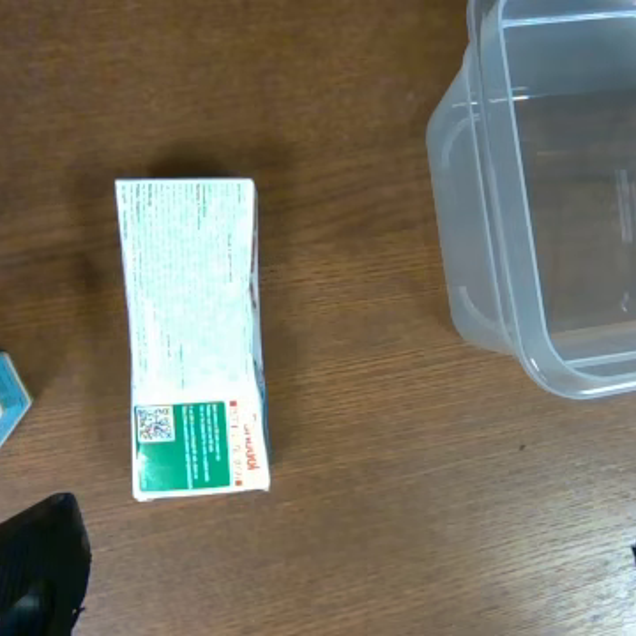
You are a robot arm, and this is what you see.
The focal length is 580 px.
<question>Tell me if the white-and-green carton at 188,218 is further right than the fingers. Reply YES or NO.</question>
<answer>NO</answer>
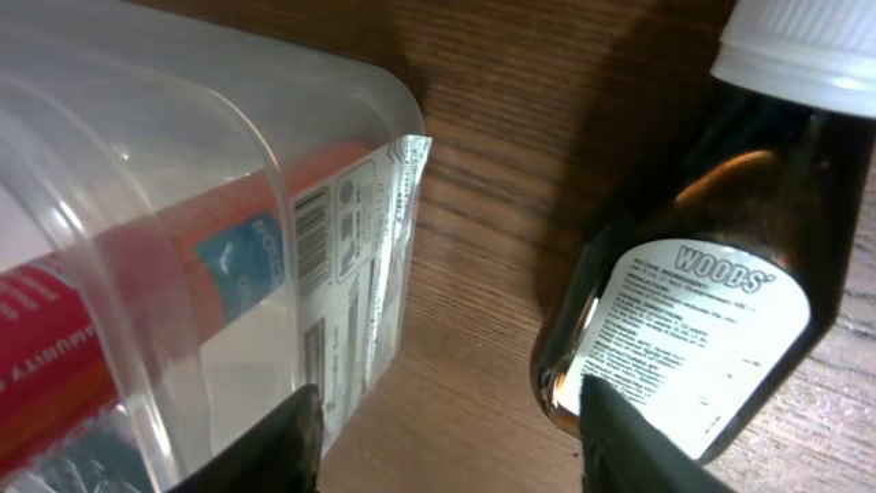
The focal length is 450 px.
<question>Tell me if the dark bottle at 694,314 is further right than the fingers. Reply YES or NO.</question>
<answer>YES</answer>
